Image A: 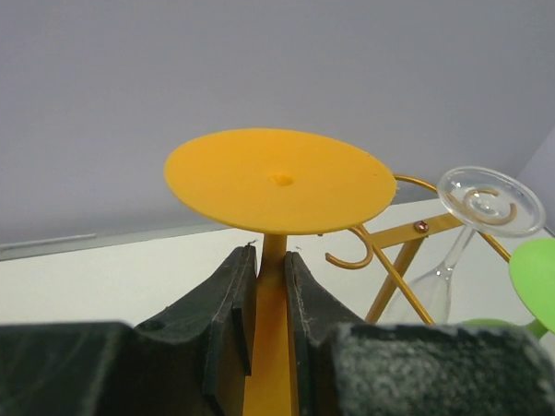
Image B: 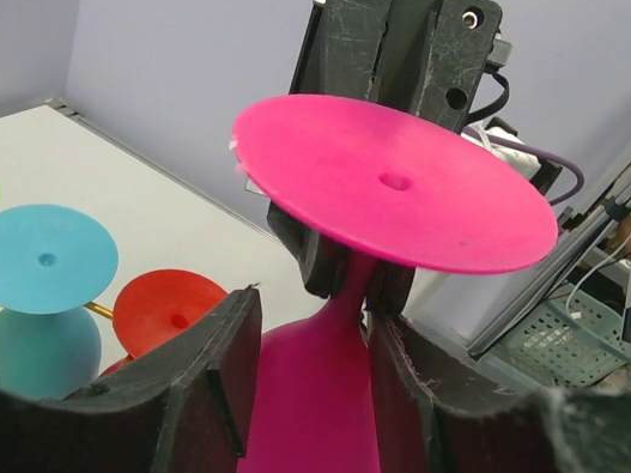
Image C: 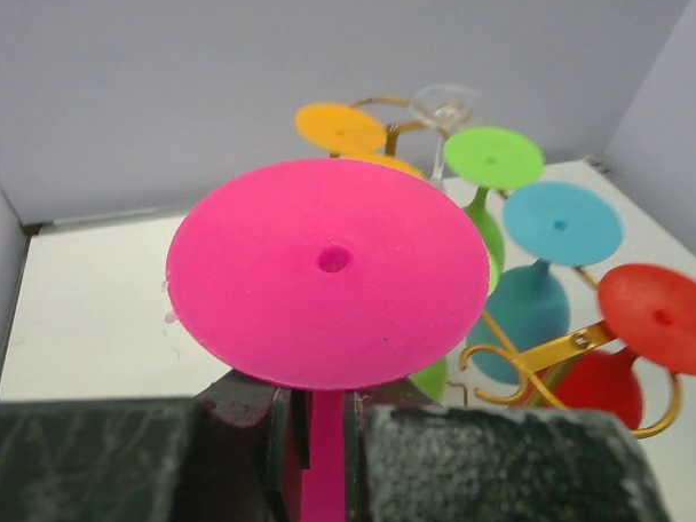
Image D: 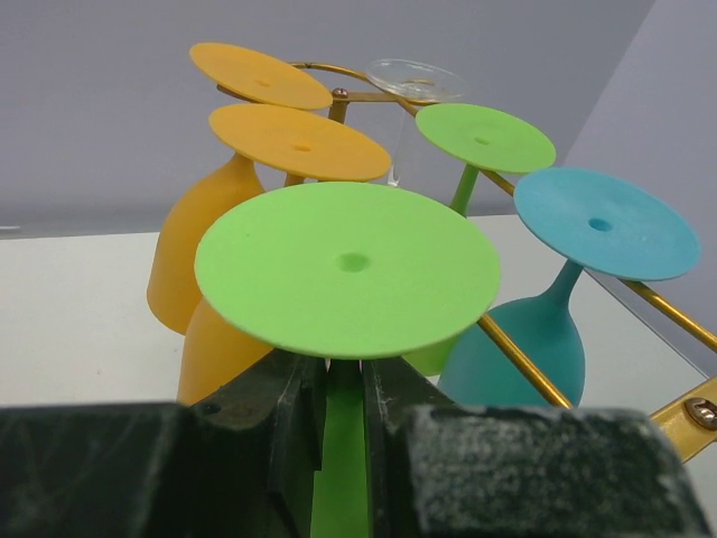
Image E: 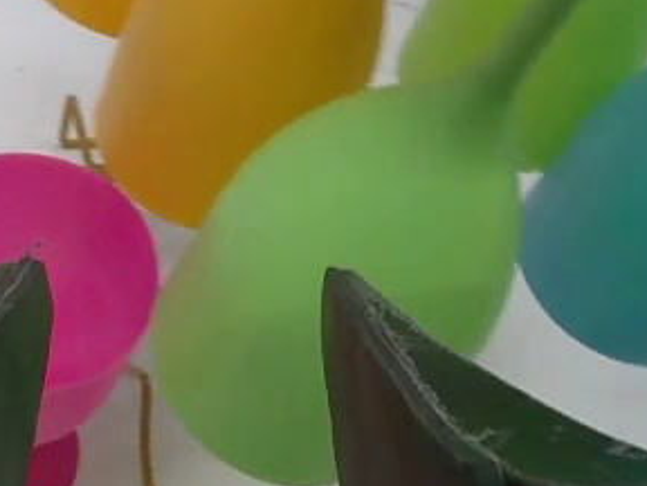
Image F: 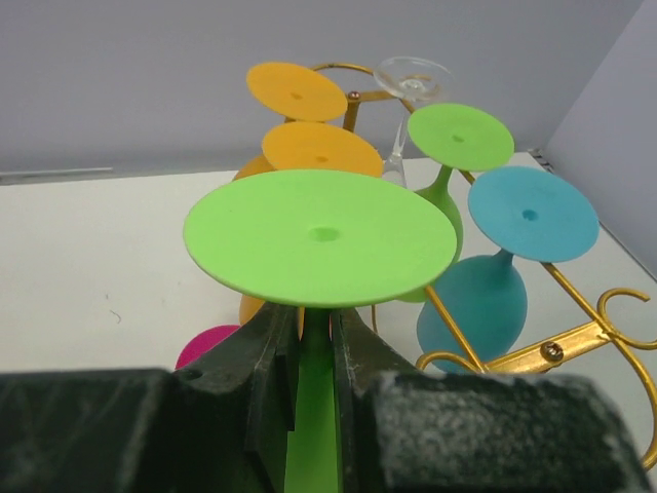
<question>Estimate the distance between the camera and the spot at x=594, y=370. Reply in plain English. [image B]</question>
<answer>The spot at x=594, y=370 is at a depth of 40.4 inches.</answer>
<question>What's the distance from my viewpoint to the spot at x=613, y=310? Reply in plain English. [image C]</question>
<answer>The spot at x=613, y=310 sits 9.6 inches from the camera.</answer>
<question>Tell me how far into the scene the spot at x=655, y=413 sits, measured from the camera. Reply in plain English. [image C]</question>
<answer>Relative to the camera, the spot at x=655, y=413 sits at a depth of 22.6 inches.</answer>
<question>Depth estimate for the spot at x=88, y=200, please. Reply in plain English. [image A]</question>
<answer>From the lens, the spot at x=88, y=200 is about 22.3 inches away.</answer>
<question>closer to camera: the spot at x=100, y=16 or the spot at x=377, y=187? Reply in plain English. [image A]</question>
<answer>Between the spot at x=100, y=16 and the spot at x=377, y=187, the one that comes first in depth is the spot at x=377, y=187.</answer>
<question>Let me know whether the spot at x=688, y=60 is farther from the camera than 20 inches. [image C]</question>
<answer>yep</answer>
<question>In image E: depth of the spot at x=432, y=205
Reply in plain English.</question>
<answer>The depth of the spot at x=432, y=205 is 7.4 inches.</answer>
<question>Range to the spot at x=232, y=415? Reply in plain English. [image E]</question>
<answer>From where the picture was taken, the spot at x=232, y=415 is about 8.9 inches away.</answer>
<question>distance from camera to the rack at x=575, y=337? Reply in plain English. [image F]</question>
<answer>The rack at x=575, y=337 is at a depth of 7.6 inches.</answer>
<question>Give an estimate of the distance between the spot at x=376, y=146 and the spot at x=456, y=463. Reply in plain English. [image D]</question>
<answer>The distance from the spot at x=376, y=146 to the spot at x=456, y=463 is 7.0 inches.</answer>
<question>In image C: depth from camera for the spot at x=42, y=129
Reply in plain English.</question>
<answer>The depth of the spot at x=42, y=129 is 25.6 inches.</answer>
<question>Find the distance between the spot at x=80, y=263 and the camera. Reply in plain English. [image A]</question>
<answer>The spot at x=80, y=263 sits 22.1 inches from the camera.</answer>
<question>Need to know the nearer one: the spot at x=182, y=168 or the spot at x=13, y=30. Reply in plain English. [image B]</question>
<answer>For the spot at x=182, y=168 versus the spot at x=13, y=30, closer to the camera is the spot at x=13, y=30.</answer>
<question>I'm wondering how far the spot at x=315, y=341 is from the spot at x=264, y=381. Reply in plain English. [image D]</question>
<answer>Straight-line distance, the spot at x=264, y=381 to the spot at x=315, y=341: 0.5 inches.</answer>
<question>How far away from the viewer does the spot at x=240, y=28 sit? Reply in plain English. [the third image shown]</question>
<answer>The spot at x=240, y=28 is at a depth of 24.8 inches.</answer>
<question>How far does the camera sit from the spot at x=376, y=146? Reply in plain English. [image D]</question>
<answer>Measured from the camera, the spot at x=376, y=146 is 7.7 inches away.</answer>
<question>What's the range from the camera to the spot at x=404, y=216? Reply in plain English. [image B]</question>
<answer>From where the picture was taken, the spot at x=404, y=216 is about 3.4 inches away.</answer>
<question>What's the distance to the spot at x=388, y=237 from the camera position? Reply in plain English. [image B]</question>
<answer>The spot at x=388, y=237 lies at roughly 3.1 inches from the camera.</answer>
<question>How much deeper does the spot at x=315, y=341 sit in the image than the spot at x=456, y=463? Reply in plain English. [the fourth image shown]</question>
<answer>Depth-wise, the spot at x=315, y=341 exceeds the spot at x=456, y=463 by 2.2 inches.</answer>
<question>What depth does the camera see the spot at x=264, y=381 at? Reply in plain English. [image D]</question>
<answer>Along the camera's viewing axis, the spot at x=264, y=381 is 3.4 inches out.</answer>
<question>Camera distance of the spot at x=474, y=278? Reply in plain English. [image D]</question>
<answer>The spot at x=474, y=278 appears at a camera distance of 4.1 inches.</answer>
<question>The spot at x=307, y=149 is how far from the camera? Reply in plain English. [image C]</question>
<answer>Seen from the camera, the spot at x=307, y=149 lies at a depth of 31.9 inches.</answer>
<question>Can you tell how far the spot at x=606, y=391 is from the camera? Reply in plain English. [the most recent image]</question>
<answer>From the look of it, the spot at x=606, y=391 is 22.0 inches from the camera.</answer>
